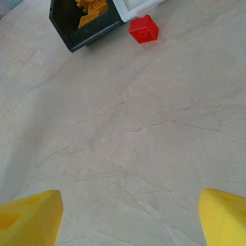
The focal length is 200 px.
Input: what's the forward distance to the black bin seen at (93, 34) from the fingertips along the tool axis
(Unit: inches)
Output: 11.8 inches
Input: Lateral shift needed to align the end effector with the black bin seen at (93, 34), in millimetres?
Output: 59 millimetres to the left
